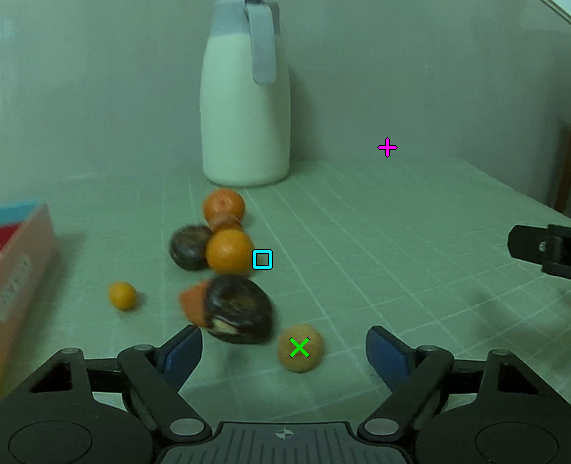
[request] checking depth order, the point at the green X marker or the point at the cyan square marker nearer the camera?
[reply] That would be the point at the green X marker.
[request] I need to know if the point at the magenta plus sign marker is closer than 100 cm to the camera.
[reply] Yes.
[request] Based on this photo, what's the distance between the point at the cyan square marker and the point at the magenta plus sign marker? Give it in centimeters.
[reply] I'd say 43.0 cm.
